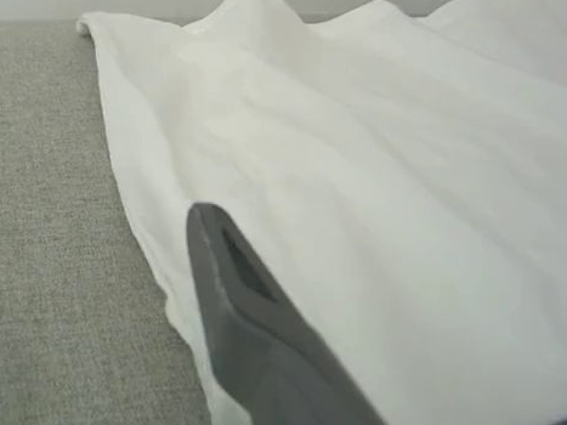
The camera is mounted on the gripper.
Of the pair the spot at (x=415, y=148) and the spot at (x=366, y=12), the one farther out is the spot at (x=366, y=12).
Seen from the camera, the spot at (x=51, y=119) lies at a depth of 23 cm.
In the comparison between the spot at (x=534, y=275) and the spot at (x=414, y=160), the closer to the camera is the spot at (x=534, y=275).
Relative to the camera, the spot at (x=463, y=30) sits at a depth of 38 cm.
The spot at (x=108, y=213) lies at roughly 20 cm from the camera.
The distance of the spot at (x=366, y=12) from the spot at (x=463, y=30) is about 5 cm.
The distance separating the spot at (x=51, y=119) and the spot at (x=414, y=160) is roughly 15 cm.
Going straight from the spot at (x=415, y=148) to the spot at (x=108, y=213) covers 13 cm.
